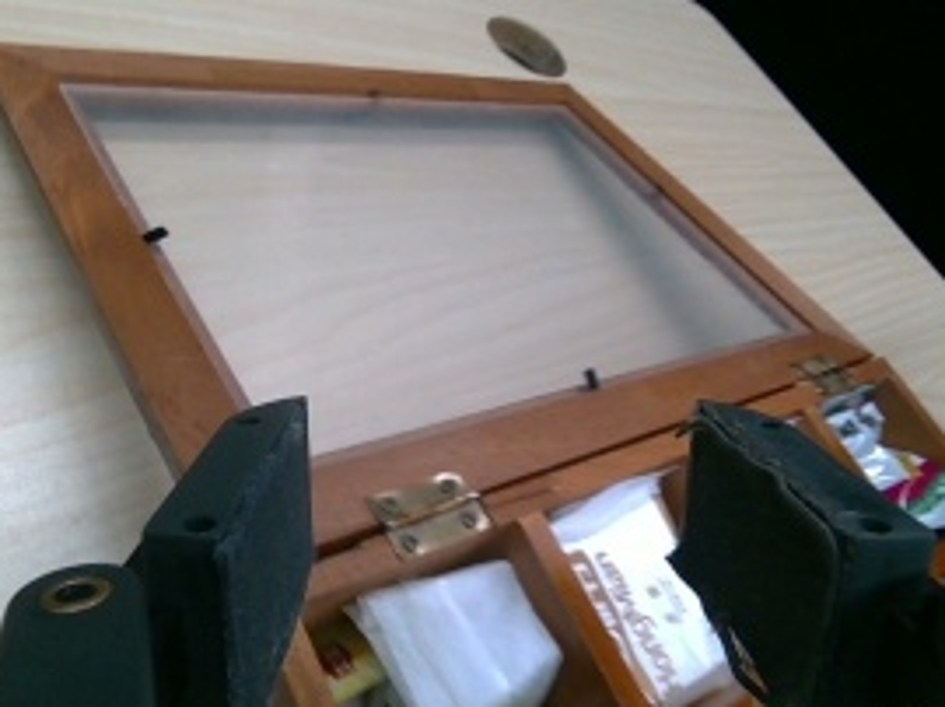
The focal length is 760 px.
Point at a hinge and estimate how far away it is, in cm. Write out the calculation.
Position in the image: (428, 512)
Edge pixels: (420, 485), (442, 548)
Apparent size = √((442 - 420)² + (548 - 485)²) = 67 px
Physical size ≈ 1.5 cm
Depth = focal length × physical size / apparent size = 760 × 1.5 / 67 = 17.0 cm
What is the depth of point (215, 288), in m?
0.232
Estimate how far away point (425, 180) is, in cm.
30.8
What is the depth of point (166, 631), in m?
0.072
